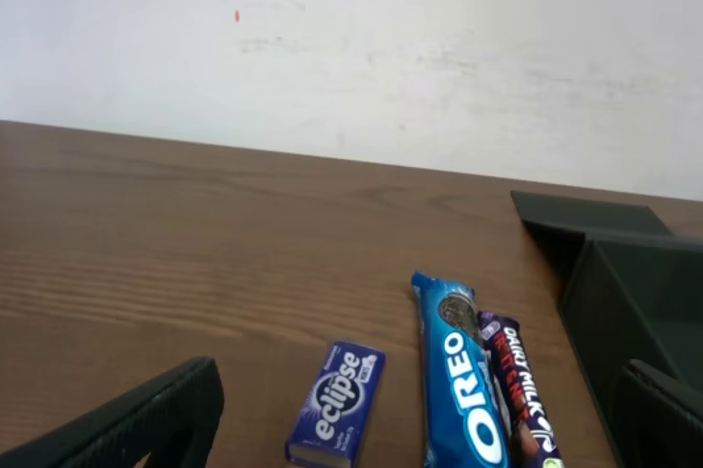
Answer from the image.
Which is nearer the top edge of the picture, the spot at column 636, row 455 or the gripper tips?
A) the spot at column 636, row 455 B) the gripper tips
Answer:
B)
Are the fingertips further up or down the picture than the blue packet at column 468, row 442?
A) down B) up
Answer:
B)
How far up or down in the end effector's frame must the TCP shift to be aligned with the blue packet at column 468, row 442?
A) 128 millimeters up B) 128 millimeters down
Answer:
B)
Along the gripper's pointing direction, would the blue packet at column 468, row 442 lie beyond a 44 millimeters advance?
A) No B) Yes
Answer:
B)
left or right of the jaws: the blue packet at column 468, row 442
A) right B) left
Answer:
A)
